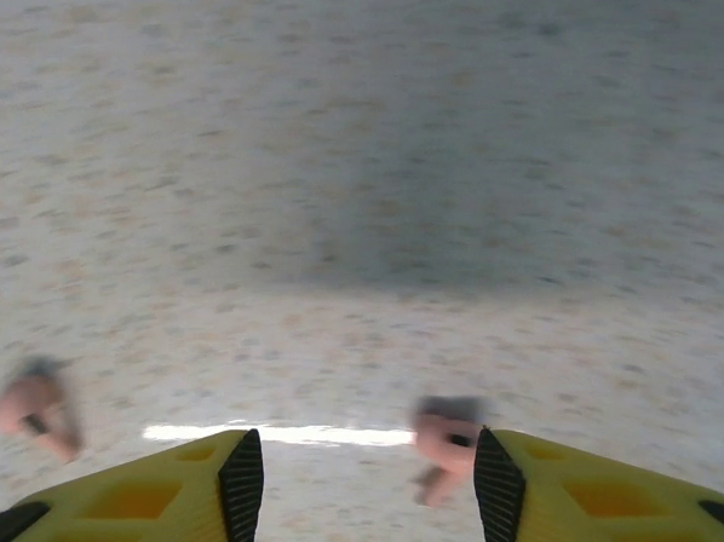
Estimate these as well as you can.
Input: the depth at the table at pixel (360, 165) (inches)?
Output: 5.4 inches.
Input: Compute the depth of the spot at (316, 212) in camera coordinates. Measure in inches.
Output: 5.5 inches.
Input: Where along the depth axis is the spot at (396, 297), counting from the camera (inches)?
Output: 5.6 inches.
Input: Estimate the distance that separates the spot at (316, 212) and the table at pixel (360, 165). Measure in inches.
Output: 0.7 inches.
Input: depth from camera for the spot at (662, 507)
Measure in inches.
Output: 2.4 inches.
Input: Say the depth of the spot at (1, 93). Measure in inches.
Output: 5.6 inches.
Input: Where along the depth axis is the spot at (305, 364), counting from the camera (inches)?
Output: 5.9 inches.
